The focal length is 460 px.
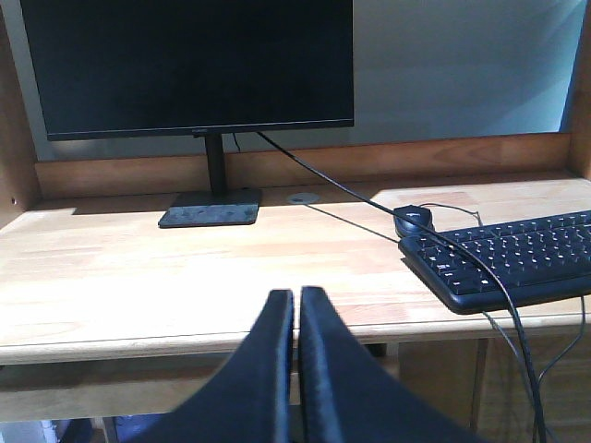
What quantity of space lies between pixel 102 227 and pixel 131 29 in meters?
0.343

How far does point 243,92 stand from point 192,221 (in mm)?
245

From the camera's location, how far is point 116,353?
1.683 ft

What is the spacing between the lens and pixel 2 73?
86.9 centimetres

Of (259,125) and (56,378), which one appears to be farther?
(259,125)

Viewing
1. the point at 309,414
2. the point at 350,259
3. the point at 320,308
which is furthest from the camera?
the point at 350,259

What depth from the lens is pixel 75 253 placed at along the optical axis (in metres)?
0.730

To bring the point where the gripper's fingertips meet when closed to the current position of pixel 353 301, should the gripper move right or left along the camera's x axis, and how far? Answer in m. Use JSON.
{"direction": "right", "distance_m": 0.070}

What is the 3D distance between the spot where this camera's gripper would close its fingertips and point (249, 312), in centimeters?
44.5

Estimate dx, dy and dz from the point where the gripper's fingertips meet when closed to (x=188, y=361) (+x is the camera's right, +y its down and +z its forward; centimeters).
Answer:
(-12.8, 15.5, 42.7)

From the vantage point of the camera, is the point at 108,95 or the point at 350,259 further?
the point at 108,95

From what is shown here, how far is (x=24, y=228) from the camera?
0.844 m

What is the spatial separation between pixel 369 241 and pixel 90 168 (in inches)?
24.57

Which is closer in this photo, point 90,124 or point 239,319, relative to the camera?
point 239,319

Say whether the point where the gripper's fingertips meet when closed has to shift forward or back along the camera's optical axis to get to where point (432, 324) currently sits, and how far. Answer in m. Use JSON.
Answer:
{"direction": "forward", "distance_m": 0.395}

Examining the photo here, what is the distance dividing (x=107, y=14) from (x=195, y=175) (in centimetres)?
35.4

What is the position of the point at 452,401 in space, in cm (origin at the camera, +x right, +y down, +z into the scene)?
(20.8, 26.0, 61.5)

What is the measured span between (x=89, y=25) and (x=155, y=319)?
0.501 metres

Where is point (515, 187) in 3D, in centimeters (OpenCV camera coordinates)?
(43.7, -3.7, 91.9)

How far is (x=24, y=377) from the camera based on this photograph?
1.790 feet

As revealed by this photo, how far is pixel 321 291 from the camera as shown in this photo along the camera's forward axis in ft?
0.370

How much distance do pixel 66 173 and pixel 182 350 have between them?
24.99 inches

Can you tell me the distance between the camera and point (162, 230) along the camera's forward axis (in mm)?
802

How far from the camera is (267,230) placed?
0.780m

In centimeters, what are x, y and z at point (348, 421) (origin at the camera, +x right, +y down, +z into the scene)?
(0.7, 3.0, 6.4)

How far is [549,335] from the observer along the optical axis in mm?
522

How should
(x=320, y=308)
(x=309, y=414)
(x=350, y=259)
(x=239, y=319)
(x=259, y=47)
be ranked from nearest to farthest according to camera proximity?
(x=309, y=414) → (x=320, y=308) → (x=239, y=319) → (x=350, y=259) → (x=259, y=47)
